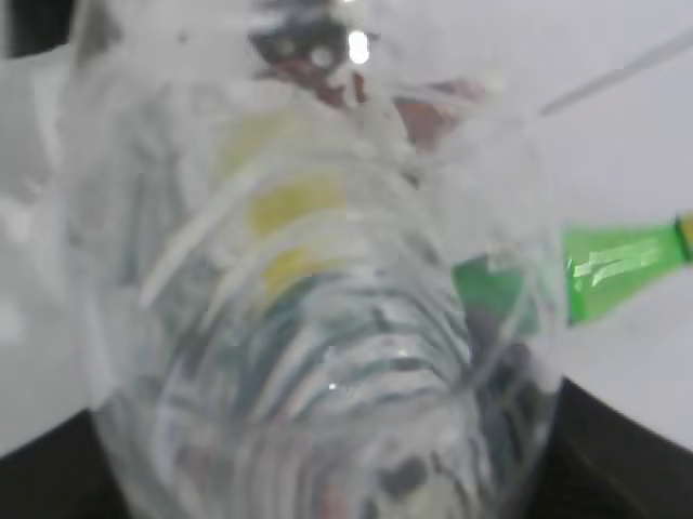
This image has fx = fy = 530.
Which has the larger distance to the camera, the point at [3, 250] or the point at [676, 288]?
the point at [676, 288]
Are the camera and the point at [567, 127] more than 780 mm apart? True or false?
false
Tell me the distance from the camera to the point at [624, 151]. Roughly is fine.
335 mm
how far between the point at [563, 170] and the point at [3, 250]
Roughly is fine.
309 mm
